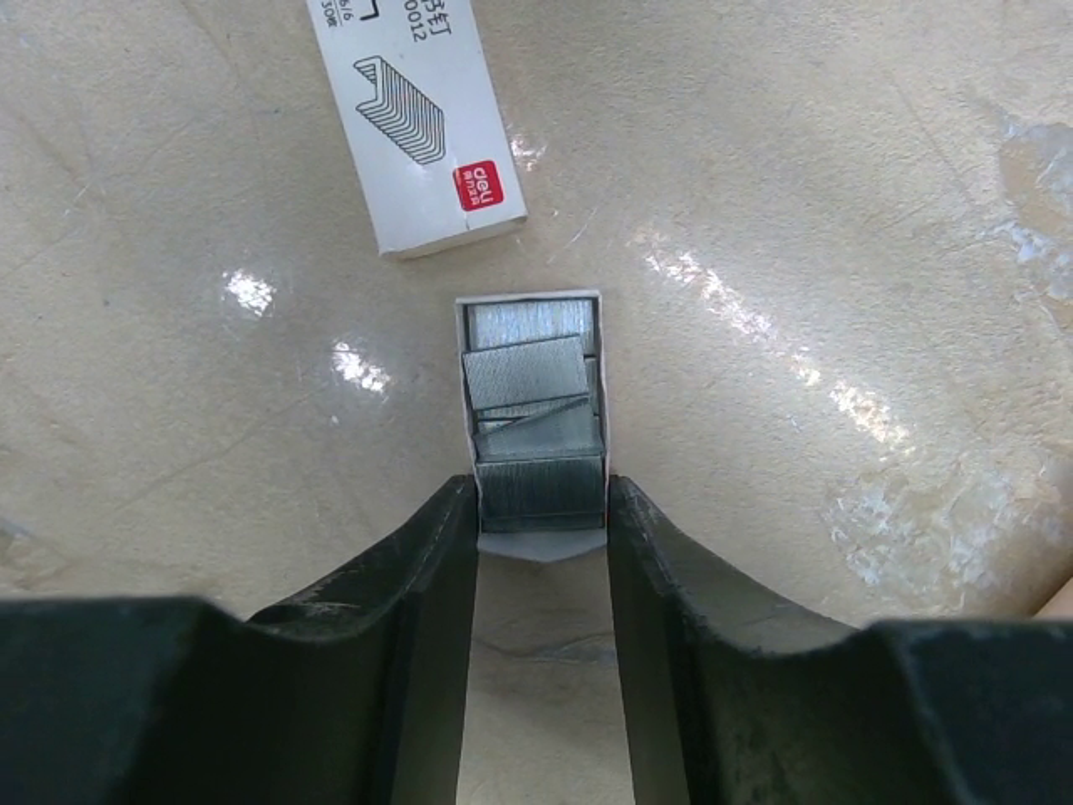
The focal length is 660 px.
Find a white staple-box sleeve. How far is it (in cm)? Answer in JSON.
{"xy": [416, 126], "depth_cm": 12.6}
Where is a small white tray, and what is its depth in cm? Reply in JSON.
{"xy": [537, 544], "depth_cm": 14.4}
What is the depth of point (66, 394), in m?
0.153
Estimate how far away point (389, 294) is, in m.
0.147
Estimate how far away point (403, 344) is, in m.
0.149
